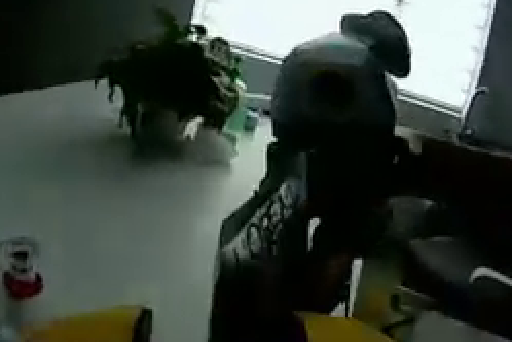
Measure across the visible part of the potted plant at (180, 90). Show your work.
Physical size ≈ 32.2 cm
Opposite edges: (135, 43), (216, 128)
Apparent size = √((216 − 135)² + (128 − 43)²) = 117 px
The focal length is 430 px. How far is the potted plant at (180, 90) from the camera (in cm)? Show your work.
Distance from the camera = focal length × physical size / apparent size = 430 × 32.2 / 117 = 118.3 cm
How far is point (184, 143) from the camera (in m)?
1.21
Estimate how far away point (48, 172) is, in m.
0.92
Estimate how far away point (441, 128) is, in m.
2.22
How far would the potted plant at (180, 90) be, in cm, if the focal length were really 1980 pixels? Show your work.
Distance from the camera = focal length × physical size / apparent size = 1980 × 32.2 / 117 = 544.9 cm
